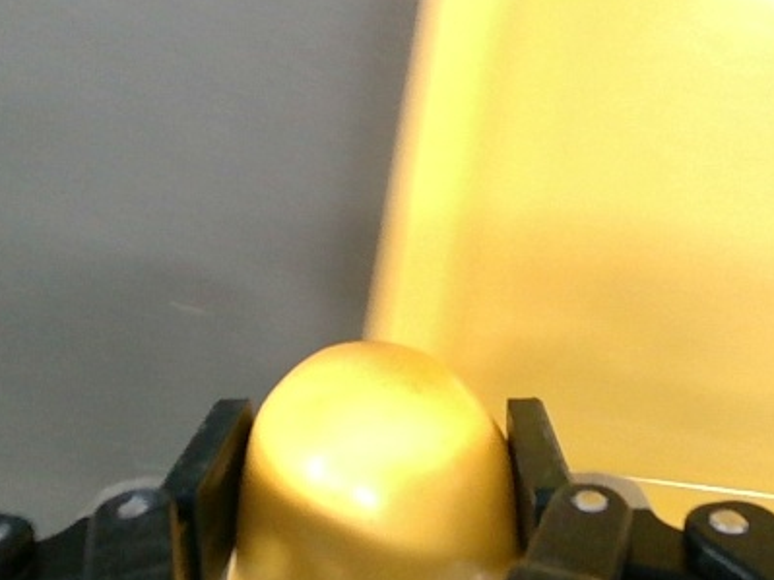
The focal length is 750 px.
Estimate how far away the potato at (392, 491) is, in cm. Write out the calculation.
Actual size ≈ 5.0 cm
Edge pixels: (241, 491), (511, 491)
Apparent size = 511 − 241 = 270 px
Distance from the camera = focal length × actual size / apparent size = 750 × 5.0 / 270 = 13.9 cm
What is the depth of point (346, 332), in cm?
27.9
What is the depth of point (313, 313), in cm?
27.8
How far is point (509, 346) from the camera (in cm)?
27.5
